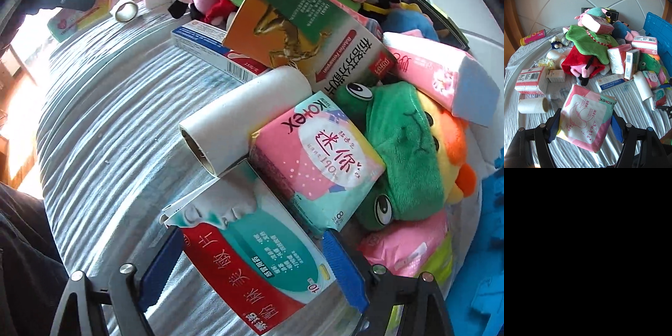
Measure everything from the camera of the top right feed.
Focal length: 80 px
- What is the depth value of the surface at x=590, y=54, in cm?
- About 20.4 cm.
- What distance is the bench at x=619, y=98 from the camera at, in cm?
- About 24.0 cm.
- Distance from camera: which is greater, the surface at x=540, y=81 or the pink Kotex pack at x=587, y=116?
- The surface at x=540, y=81.
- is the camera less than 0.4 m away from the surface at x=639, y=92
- Yes.
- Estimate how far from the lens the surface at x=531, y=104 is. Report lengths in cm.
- About 17.7 cm.
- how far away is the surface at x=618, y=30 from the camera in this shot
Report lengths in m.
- About 0.309 m.
